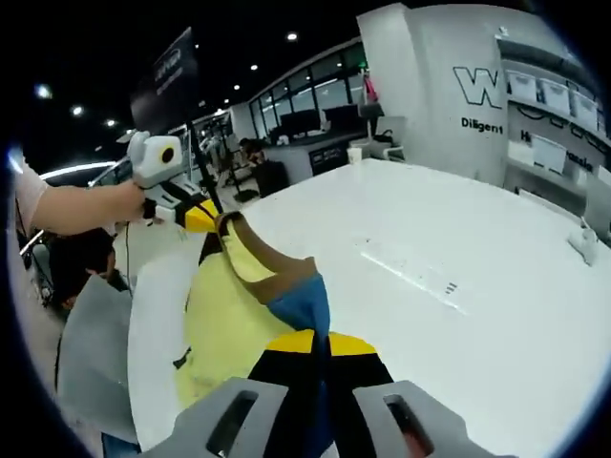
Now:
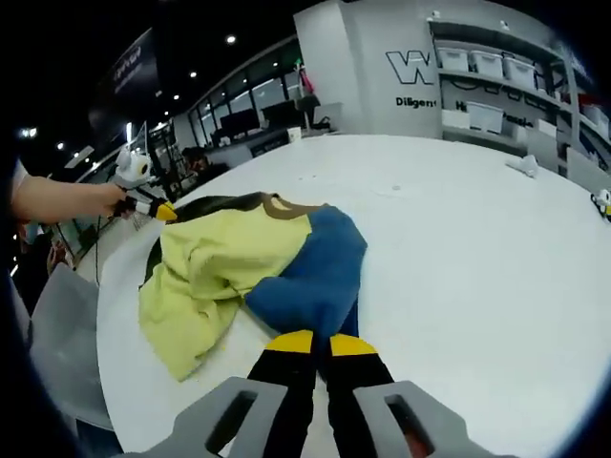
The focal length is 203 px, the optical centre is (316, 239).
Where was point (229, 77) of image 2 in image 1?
[292, 73]
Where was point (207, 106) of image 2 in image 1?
[269, 98]
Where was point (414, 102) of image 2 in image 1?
[480, 125]
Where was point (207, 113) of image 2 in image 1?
[269, 105]
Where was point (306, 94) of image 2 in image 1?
[370, 102]
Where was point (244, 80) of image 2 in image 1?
[307, 77]
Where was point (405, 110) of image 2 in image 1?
[470, 132]
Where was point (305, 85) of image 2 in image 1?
[370, 92]
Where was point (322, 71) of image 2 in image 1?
[387, 79]
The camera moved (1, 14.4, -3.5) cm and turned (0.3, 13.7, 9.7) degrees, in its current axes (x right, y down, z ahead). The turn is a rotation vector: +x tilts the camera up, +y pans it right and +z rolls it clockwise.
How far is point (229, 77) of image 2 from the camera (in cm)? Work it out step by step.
In image 1: (292, 73)
Lens distortion: too large to triangulate
Depth by eye ~ 343.8 cm
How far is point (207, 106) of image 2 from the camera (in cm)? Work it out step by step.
In image 1: (269, 98)
Lens distortion: too large to triangulate
Depth by eye ~ 435.6 cm
